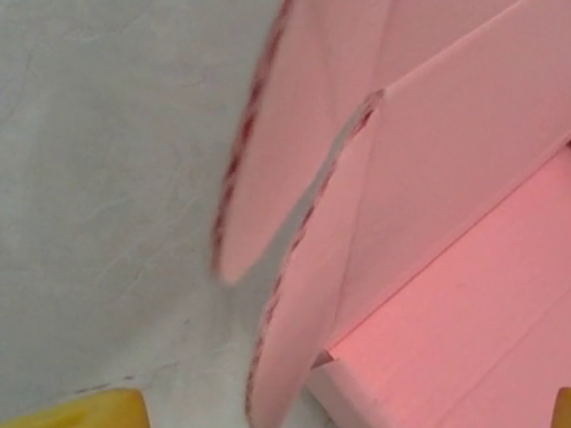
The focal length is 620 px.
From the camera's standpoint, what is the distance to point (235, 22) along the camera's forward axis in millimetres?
270

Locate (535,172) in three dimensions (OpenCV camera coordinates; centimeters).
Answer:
(10.2, -1.7, 24.1)

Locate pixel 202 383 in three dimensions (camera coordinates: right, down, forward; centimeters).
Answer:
(-2.6, 5.4, 20.3)

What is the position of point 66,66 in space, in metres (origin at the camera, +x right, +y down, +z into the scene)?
(-0.084, -0.057, 0.244)

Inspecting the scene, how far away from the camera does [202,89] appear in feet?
0.824

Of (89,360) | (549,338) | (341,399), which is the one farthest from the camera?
(549,338)

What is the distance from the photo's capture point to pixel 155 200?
0.745 ft

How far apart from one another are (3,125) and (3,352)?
3.22 inches

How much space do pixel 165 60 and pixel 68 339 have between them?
0.384 feet

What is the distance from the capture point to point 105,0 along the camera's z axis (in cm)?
26.1

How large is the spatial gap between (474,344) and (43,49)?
0.648 feet

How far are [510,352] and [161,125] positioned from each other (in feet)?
0.509

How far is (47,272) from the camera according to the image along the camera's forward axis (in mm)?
209

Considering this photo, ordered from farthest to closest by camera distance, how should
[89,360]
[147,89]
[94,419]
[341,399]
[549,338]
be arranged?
[147,89] → [549,338] → [89,360] → [341,399] → [94,419]

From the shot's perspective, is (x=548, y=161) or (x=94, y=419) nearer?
(x=94, y=419)

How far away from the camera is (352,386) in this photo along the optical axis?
0.162 meters

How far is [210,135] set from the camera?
0.243 m

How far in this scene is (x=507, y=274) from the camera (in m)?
0.226

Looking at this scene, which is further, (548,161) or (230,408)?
(548,161)

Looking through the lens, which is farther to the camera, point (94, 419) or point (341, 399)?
point (341, 399)

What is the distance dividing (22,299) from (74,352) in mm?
24

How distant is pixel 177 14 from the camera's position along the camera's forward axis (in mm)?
265

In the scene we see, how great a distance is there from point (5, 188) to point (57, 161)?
0.75 inches
